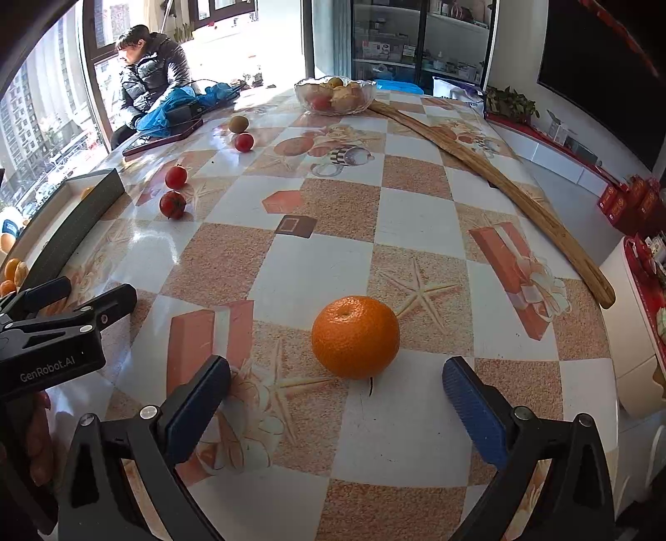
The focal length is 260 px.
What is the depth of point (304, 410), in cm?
10.1
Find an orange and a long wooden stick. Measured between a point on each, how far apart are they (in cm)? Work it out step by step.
Orange: pixel (357, 331), depth: about 9.1 cm
Long wooden stick: pixel (546, 222), depth: about 15.8 cm
Offset across the image: about 18.4 cm
Depth offset = 15.8 - 9.1 = 6.7 cm
Distance = sqrt(offset across the image^2 + depth offset^2) = sqrt(18.4^2 + 6.7^2) = 19.6 cm
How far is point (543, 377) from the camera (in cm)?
10.2
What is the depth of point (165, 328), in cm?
12.1
